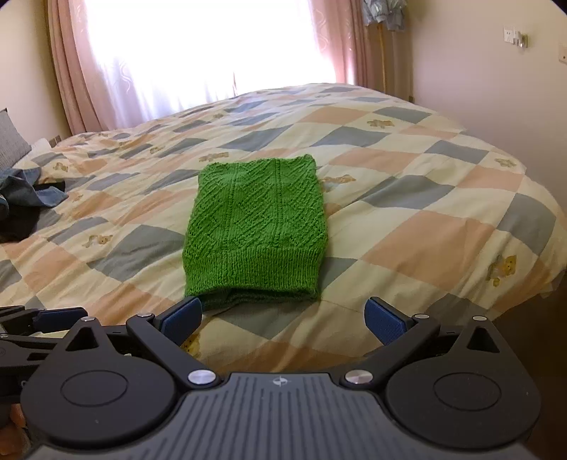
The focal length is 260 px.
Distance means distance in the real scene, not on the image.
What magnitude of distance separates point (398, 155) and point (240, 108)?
2.851ft

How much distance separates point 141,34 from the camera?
135.7 centimetres

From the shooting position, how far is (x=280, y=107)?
1030 millimetres

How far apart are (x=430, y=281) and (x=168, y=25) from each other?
2.279m

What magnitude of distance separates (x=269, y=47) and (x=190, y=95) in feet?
2.434

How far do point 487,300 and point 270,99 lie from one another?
1.239 metres

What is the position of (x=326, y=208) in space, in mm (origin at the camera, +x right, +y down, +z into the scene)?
(70, -51, 413)

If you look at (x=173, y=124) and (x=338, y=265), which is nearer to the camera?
(x=338, y=265)

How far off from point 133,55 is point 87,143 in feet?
3.314

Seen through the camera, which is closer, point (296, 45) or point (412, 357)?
point (412, 357)

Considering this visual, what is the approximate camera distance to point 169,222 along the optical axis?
44.0cm

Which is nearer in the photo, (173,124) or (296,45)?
(173,124)

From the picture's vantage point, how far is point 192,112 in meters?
1.259

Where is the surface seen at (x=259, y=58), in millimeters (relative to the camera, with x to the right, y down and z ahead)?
(-181, -1456, 1753)

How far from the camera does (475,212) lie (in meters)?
0.346

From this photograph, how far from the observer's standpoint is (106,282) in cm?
36.0

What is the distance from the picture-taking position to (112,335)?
2.94 inches

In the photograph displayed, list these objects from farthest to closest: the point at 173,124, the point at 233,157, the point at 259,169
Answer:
the point at 173,124 > the point at 233,157 > the point at 259,169

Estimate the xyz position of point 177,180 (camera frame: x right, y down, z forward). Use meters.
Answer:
(-0.263, -0.152, 0.617)

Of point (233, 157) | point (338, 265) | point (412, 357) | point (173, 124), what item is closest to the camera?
point (412, 357)

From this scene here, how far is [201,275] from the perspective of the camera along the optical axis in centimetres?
30.2

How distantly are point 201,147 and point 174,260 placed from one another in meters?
0.535

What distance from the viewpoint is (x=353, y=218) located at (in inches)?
15.21
